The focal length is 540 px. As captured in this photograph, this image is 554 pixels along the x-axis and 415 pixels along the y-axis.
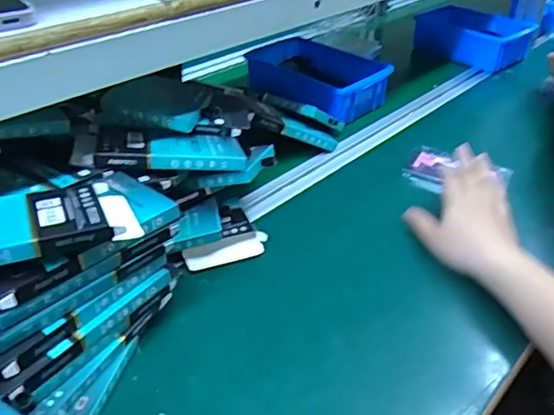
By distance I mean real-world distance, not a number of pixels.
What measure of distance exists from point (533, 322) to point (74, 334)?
35.8 centimetres

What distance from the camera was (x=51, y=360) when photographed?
0.374 metres

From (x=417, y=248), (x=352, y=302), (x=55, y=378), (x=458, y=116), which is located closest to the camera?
(x=55, y=378)

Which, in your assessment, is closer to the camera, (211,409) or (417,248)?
(211,409)

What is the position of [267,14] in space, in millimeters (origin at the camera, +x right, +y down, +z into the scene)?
(-9, -200, 561)

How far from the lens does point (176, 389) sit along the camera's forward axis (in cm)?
41.5

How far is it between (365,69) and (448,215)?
0.370 metres

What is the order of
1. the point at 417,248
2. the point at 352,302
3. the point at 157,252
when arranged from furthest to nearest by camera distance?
the point at 417,248, the point at 352,302, the point at 157,252

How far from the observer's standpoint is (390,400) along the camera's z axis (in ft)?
1.379

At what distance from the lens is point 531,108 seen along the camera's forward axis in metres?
0.926

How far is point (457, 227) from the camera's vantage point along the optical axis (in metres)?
0.522

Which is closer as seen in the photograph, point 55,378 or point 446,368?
point 55,378

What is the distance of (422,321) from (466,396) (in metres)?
0.076

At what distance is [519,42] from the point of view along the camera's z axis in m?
0.939

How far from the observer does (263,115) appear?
0.643m

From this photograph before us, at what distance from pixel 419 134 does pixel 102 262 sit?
56.8cm

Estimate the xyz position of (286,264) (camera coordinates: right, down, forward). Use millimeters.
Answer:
(9, 55, 524)

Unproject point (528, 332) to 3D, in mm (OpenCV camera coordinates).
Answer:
(211, 106, 446)

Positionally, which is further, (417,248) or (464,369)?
(417,248)

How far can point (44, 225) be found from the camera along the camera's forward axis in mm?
361

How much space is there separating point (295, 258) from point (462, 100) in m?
0.511

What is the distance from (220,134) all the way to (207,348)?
0.220 meters

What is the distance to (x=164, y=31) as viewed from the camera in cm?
53.0
